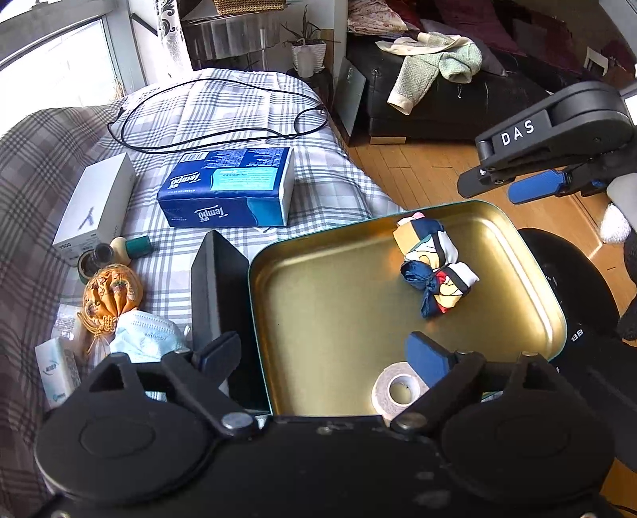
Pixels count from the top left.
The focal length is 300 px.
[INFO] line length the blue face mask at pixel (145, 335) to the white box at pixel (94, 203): 9.5 in
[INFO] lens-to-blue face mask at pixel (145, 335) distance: 9.0 in
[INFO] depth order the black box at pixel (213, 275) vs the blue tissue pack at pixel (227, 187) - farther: the blue tissue pack
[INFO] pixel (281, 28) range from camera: 35.4 in
